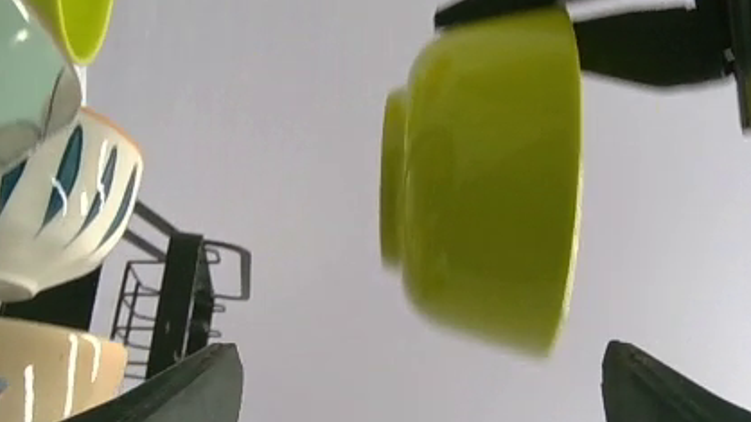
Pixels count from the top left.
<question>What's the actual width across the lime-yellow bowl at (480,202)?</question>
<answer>5.4 cm</answer>
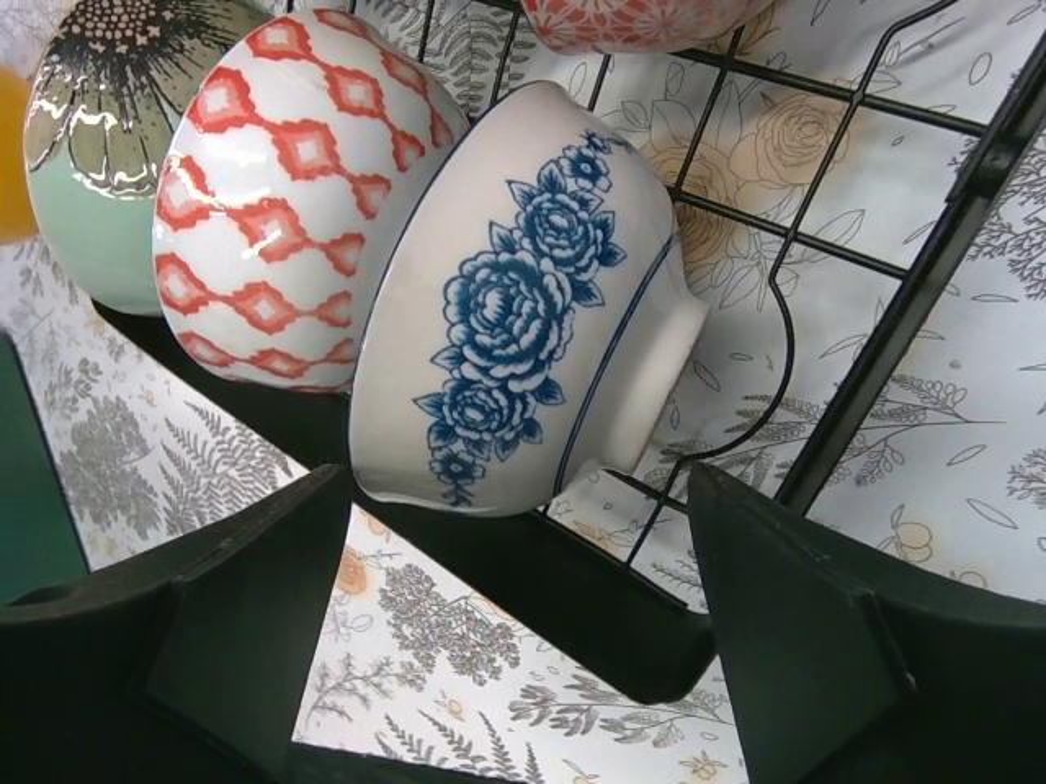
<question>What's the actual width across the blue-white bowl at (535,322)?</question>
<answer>6.8 cm</answer>
